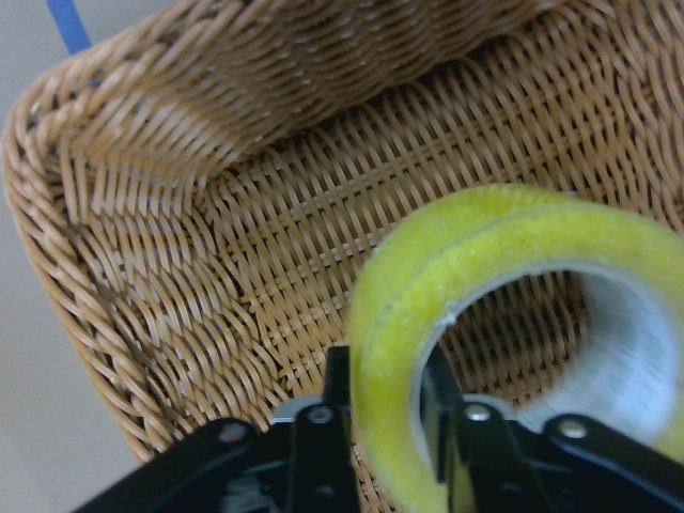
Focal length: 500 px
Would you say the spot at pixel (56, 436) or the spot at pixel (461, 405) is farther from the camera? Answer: spot at pixel (56, 436)
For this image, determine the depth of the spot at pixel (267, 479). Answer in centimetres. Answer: 10.3
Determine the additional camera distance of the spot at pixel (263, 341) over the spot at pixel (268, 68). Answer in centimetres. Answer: 5.3
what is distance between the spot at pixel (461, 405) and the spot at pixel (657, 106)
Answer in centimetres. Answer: 14.5
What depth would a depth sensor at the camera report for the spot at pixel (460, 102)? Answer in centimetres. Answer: 19.6
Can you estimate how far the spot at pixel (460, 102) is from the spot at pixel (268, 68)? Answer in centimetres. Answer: 7.8
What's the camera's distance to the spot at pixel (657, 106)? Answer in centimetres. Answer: 18.6
